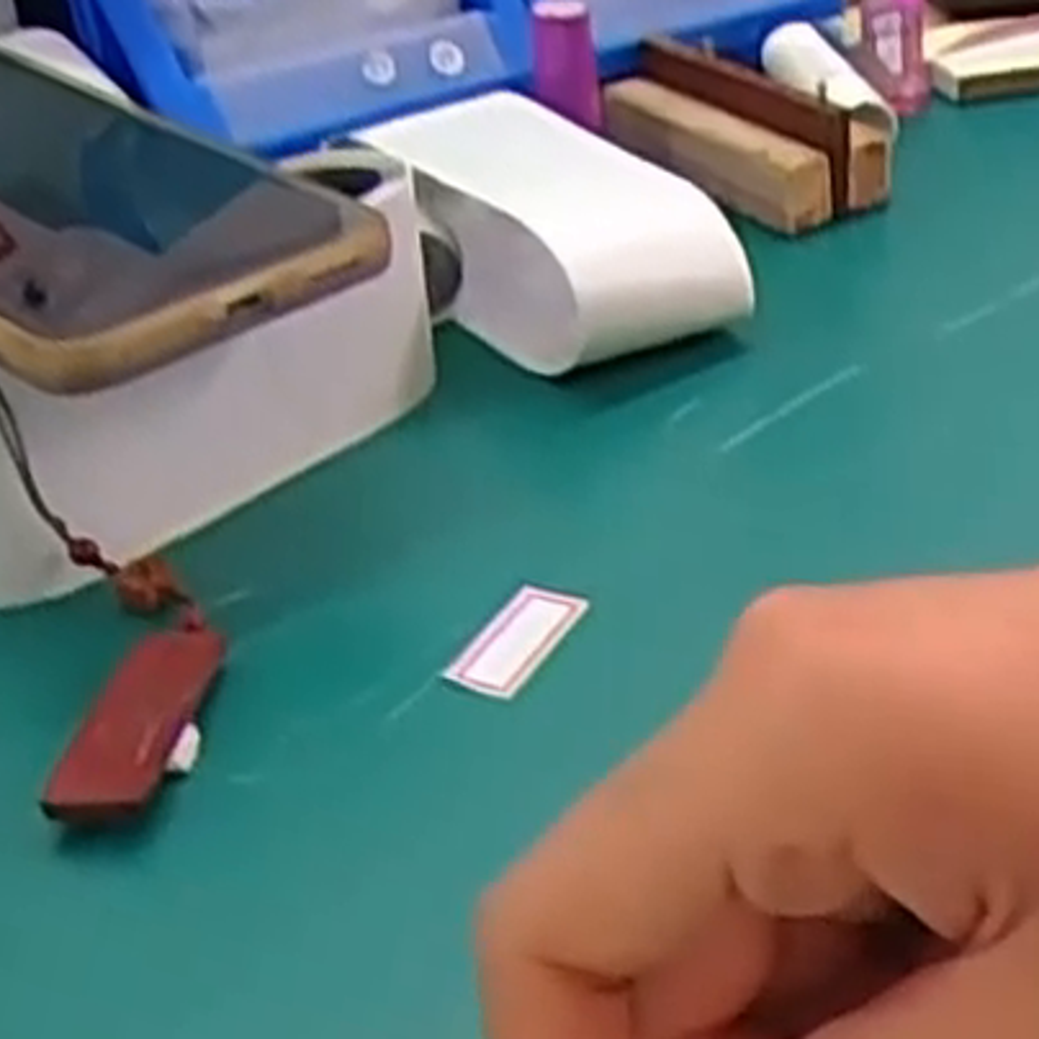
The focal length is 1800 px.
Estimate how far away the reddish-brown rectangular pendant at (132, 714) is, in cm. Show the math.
Edges: (195, 608), (68, 822)
Actual size ≈ 4.6 cm
Size in pixels = sqrt((195 - 68)^2 + (822 - 608)^2) = 249 px
Depth = focal length * actual size / size in pixels = 1800 * 4.6 / 249 = 33.3 cm
